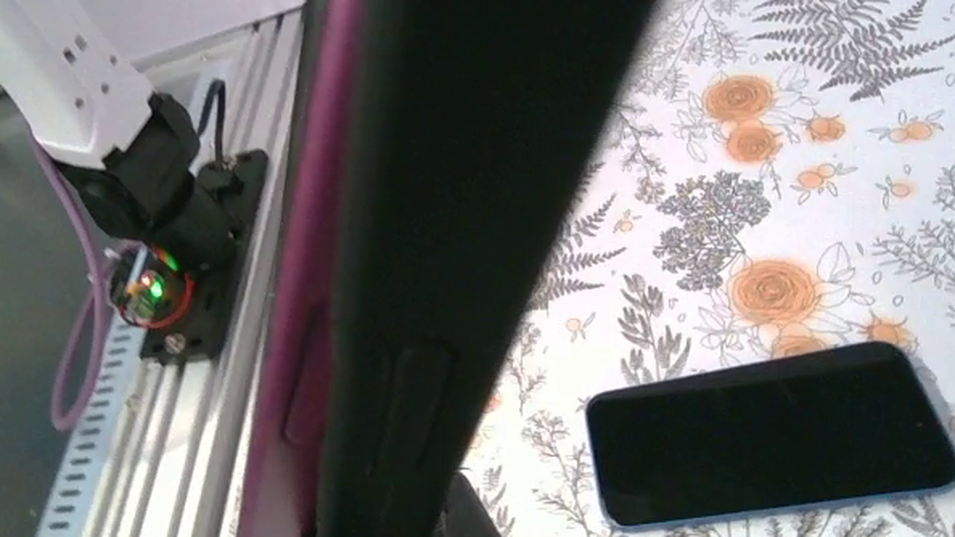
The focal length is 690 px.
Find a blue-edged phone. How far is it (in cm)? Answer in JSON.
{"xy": [799, 431], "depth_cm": 31.0}
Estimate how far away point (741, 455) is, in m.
0.315
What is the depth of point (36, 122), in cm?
40.4
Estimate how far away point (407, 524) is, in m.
0.069
